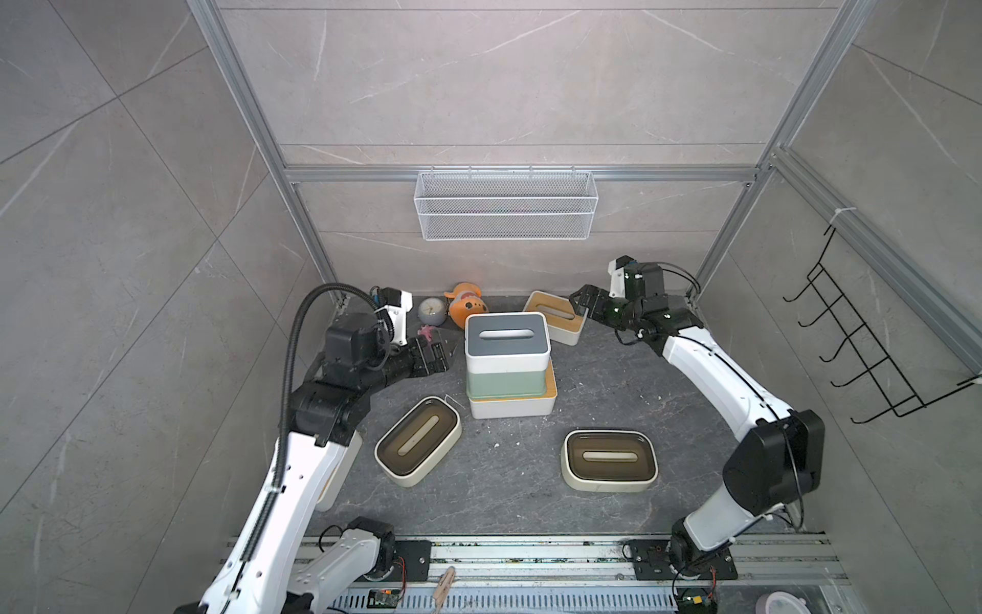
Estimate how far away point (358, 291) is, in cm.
53.4
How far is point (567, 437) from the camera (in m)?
0.850
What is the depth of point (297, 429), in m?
0.450
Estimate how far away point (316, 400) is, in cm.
44.7
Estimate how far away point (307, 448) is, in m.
0.425
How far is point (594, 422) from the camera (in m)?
0.948
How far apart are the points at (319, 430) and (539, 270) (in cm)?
87.9
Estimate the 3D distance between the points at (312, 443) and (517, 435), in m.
0.580
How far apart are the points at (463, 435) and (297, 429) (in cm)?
51.6
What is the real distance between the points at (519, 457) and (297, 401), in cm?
57.4
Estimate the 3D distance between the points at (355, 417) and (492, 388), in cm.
44.7
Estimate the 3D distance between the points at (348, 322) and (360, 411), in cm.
11.5
